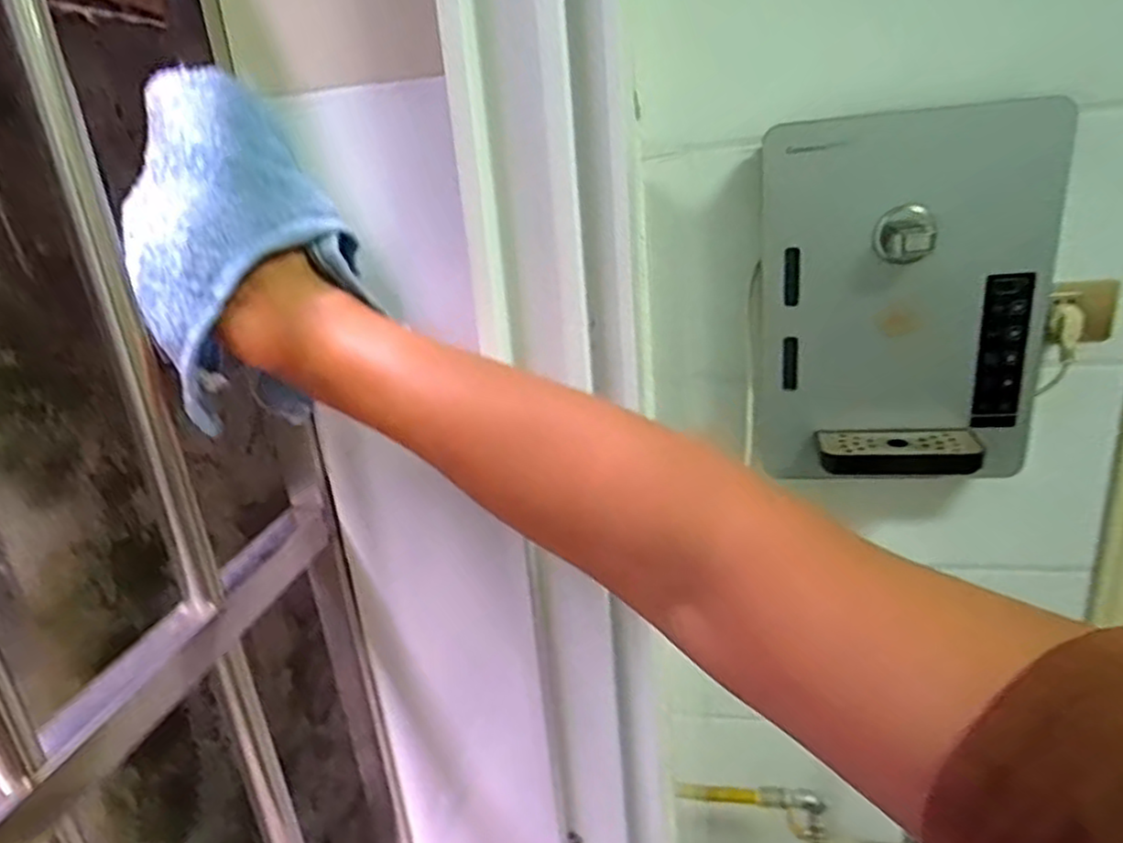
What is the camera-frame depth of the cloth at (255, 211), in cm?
36.8
